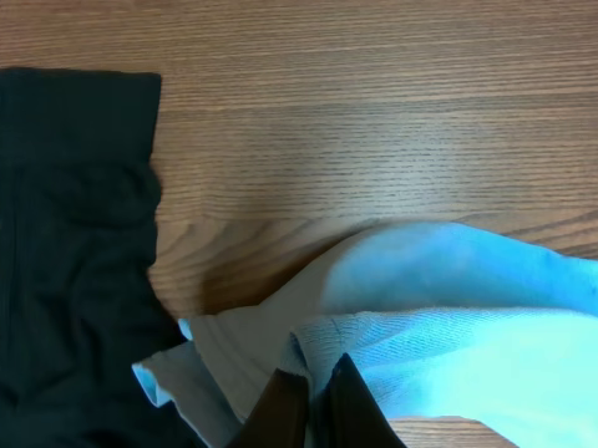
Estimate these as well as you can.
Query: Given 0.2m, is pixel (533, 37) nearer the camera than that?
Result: No.
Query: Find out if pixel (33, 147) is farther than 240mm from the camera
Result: Yes.
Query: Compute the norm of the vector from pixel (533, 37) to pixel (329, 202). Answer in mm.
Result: My estimate is 208mm.
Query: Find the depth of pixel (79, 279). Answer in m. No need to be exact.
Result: Around 0.32m.
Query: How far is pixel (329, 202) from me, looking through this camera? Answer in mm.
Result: 321mm, roughly.
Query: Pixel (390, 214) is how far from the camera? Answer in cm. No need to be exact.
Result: About 32cm from the camera.
